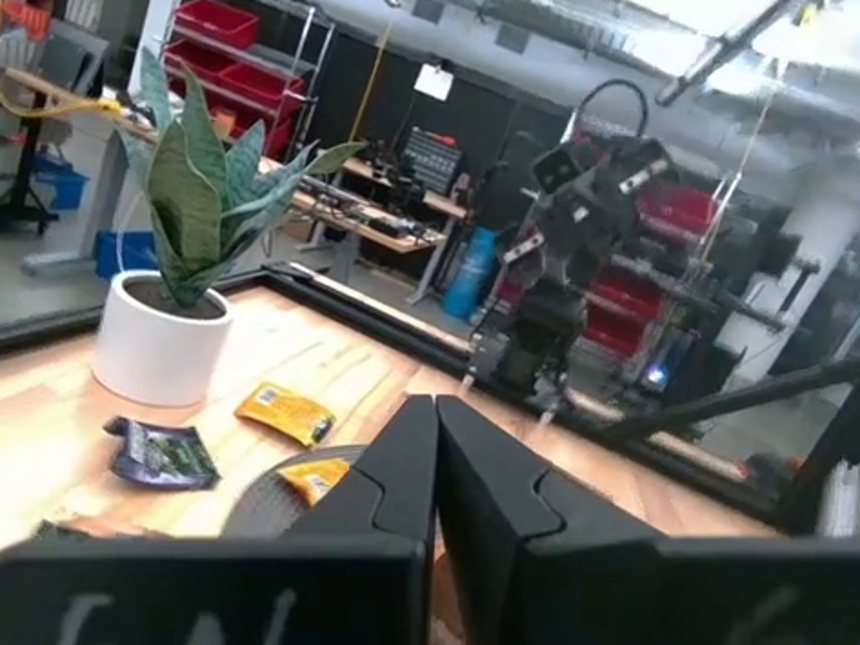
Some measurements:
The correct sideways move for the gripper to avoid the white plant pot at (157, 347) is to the right.
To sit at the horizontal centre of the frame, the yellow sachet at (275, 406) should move right.
